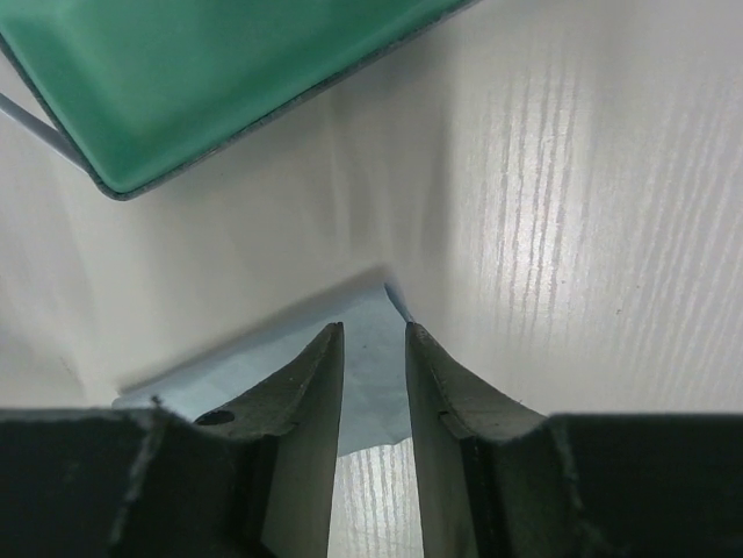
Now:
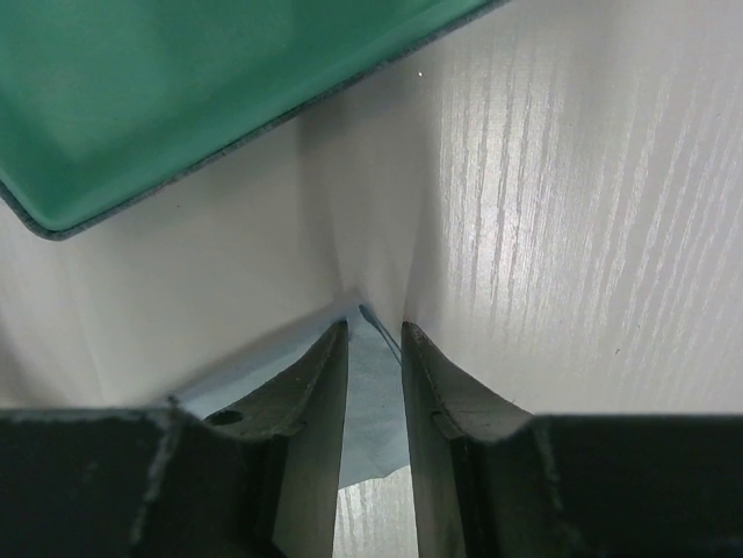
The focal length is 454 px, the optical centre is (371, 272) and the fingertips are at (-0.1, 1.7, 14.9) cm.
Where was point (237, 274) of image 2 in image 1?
[272, 240]
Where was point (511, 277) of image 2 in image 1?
[526, 268]
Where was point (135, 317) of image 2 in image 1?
[183, 275]
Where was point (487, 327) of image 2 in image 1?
[501, 314]
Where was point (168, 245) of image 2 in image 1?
[214, 209]
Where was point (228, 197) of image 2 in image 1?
[266, 164]
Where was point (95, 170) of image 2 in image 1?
[155, 142]
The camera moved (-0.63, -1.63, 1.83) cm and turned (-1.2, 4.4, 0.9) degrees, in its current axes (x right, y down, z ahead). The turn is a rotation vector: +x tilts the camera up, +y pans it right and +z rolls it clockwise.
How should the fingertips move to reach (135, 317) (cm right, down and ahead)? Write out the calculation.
Match in image 1: (183, 275)
Lens distortion: small
With the camera's turn undone = (183, 275) rotated by (1.2, -4.4, -0.9) degrees = (141, 269)
Disparity in y = 269 - 317 = -48 px
Pixels from centre = 269 - 272 = -3 px
Depth = (focal length * move down - pixels from centre * move ahead) / disparity = (454 * (-1.63) - (-3) * 1.83) / (-48) = (-740.02 - (-5.49)) / (-48) = -734.53 / (-48) = 15.3 cm
Right of the camera = (x - centre x) * depth / focal length = (135 - 371) * 15.3 / 454 = -8.0 cm
Down from the camera = (y - centre y) * depth / focal length = (317 - 272) * 15.3 / 454 = 1.5 cm
Offset = (right, down, depth) - fingertips = (-8.0, 1.5, 15.3) - (-0.1, 1.7, 14.9) = (-7.9, -0.2, 0.4) cm
Between the fingers? no
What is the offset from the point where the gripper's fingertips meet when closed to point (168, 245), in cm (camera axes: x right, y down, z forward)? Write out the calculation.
Match in image 1: (214, 209)
Lens distortion: small
With the camera's turn undone = (214, 209) rotated by (1.2, -4.4, -0.9) degrees = (172, 200)
Disparity in y = 200 - 245 = -45 px
Pixels from centre = 200 - 272 = -72 px
Depth = (focal length * move down - pixels from centre * move ahead) / disparity = (454 * (-1.63) - (-72) * 1.83) / (-45) = (-740.02 - (-131.76)) / (-45) = -608.26 / (-45) = 13.5 cm
Right of the camera = (x - centre x) * depth / focal length = (168 - 371) * 13.5 / 454 = -6.0 cm
Down from the camera = (y - centre y) * depth / focal length = (245 - 272) * 13.5 / 454 = -0.8 cm
Offset = (right, down, depth) - fingertips = (-6.0, -0.8, 13.5) - (-0.1, 1.7, 14.9) = (-5.9, -2.5, -1.4) cm
Between the fingers? no
